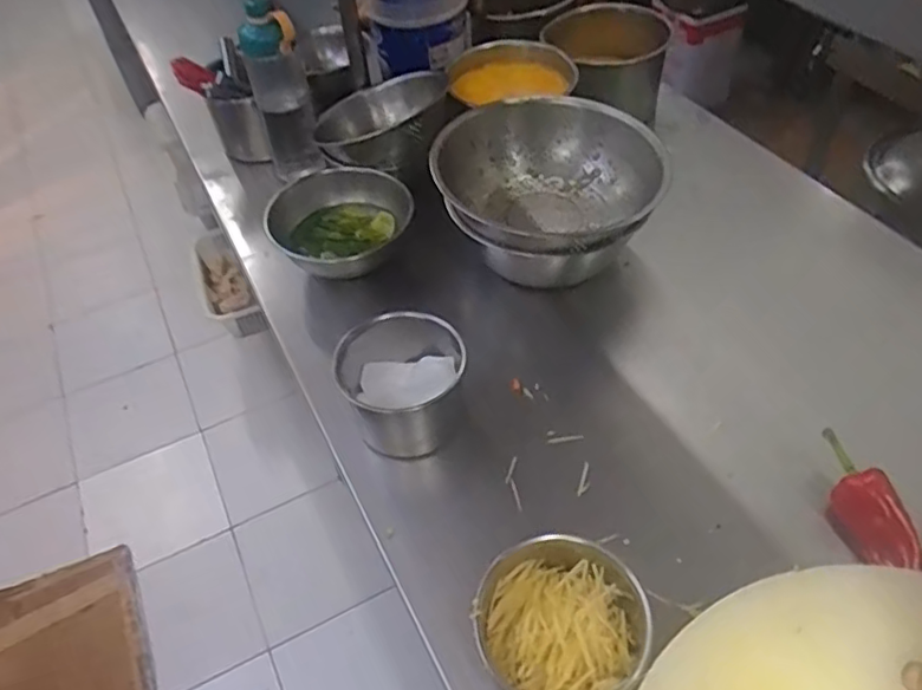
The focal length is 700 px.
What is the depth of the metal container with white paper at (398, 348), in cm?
66.8
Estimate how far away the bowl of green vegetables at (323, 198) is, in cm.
82.8
